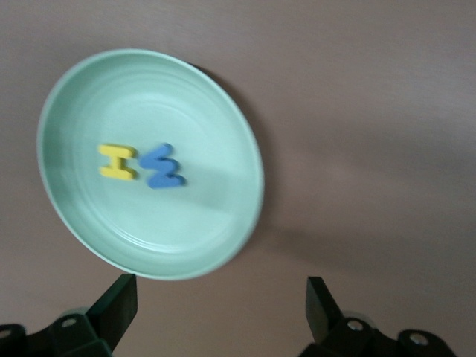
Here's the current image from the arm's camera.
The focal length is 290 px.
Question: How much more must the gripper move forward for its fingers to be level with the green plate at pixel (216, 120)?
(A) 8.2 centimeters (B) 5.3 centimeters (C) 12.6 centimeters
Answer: A

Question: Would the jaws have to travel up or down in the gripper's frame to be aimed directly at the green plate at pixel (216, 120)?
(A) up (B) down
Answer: A

